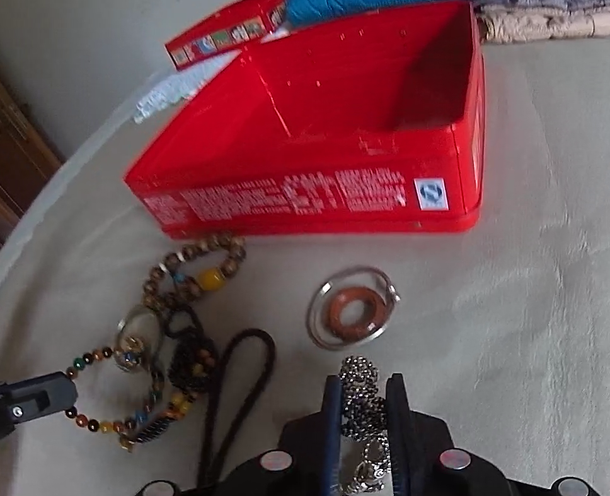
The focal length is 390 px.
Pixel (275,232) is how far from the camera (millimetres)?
Measured from the camera, pixel (275,232) is 261 millimetres away.
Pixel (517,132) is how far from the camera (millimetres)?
Measured from the camera, pixel (517,132) is 238 millimetres away.
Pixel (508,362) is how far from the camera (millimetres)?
Measured from the camera, pixel (508,362) is 146 millimetres away.
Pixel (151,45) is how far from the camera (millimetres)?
Measured from the camera, pixel (151,45) is 922 millimetres away.
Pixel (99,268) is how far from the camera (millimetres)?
Measured from the camera, pixel (99,268) is 345 millimetres away.
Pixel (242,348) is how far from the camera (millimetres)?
Measured from the camera, pixel (242,348) is 211 millimetres away.
